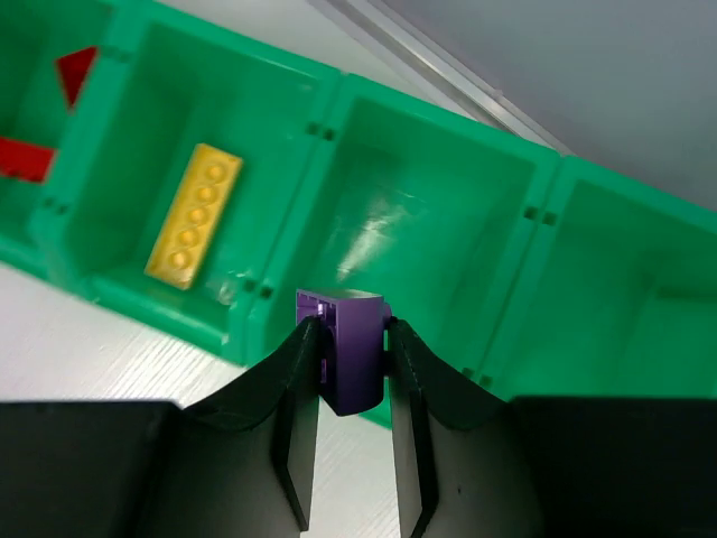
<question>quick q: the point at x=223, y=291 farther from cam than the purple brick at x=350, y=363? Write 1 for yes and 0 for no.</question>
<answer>1</answer>
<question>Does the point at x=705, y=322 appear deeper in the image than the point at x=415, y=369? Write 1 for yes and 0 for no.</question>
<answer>1</answer>
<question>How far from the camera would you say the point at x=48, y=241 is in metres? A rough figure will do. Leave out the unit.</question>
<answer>0.24</answer>
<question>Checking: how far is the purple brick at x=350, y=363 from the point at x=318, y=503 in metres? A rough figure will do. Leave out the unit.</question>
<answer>0.22</answer>
